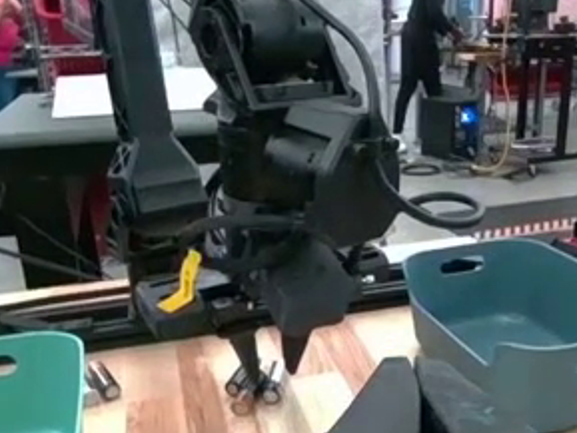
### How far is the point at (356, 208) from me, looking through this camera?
approx. 37.6 centimetres

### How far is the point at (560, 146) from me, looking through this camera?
approx. 460.8 centimetres

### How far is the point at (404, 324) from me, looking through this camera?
approx. 61.9 centimetres

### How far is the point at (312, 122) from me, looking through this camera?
approx. 38.1 centimetres

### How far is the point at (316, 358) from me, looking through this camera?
approx. 56.5 centimetres

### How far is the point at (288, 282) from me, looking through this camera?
approx. 41.7 centimetres

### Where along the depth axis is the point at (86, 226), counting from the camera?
approx. 102.6 centimetres

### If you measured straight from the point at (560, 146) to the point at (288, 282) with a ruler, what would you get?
approx. 466.8 centimetres

